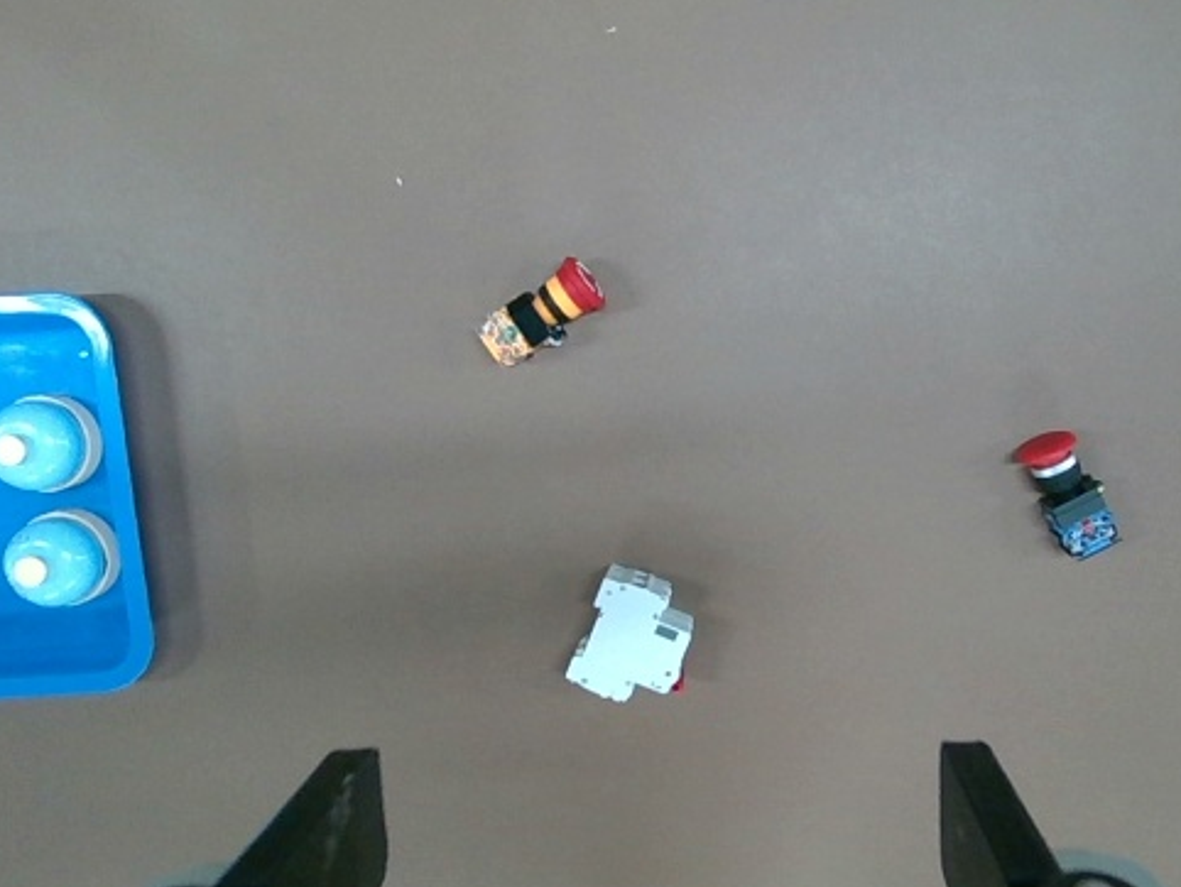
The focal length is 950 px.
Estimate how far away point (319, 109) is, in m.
0.604
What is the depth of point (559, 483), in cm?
63.2
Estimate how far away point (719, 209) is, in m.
0.608
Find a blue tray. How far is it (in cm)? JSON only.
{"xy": [1, 346], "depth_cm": 62.2}
